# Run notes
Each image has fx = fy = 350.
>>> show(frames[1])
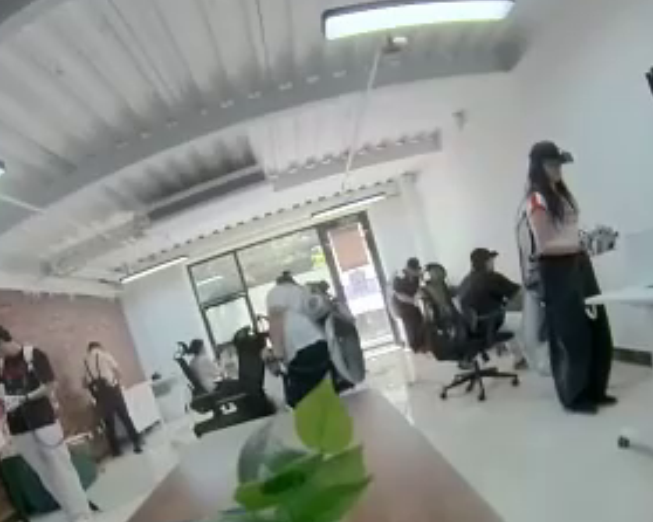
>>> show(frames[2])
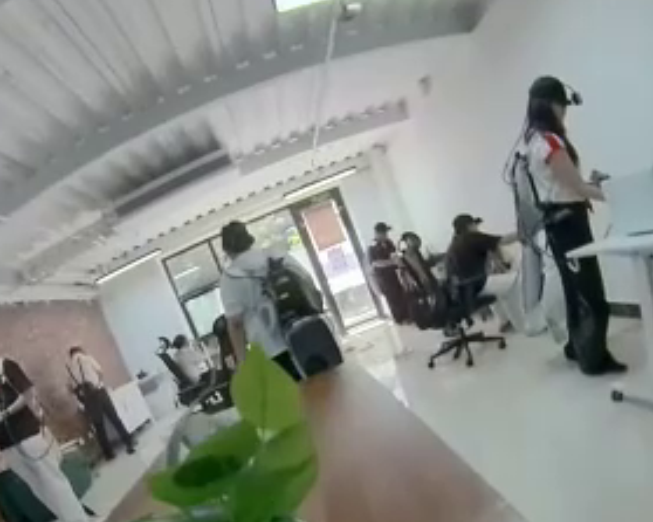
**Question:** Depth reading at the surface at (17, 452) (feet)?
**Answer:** 5.7 ft

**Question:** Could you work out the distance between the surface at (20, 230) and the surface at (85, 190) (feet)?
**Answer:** 2.9 ft

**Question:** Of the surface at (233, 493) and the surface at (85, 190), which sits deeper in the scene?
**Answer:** The surface at (85, 190)

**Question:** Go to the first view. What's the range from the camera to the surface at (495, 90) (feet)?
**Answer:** 12.5 ft

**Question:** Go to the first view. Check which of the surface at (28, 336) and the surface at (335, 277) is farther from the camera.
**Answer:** The surface at (335, 277)

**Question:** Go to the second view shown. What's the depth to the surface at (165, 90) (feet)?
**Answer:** 9.3 ft

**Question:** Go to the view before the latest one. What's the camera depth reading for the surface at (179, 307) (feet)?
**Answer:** 15.9 ft

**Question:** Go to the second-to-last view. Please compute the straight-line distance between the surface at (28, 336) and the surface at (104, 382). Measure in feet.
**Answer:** 3.6 ft

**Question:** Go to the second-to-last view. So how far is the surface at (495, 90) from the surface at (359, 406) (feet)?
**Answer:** 13.5 ft

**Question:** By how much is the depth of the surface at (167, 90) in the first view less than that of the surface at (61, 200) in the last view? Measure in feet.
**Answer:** 2.4 ft

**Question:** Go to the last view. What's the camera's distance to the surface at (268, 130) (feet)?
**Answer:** 14.5 ft

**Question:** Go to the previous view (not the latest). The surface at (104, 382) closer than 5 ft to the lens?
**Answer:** No

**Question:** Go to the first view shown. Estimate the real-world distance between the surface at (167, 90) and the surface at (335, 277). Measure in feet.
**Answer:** 10.8 ft

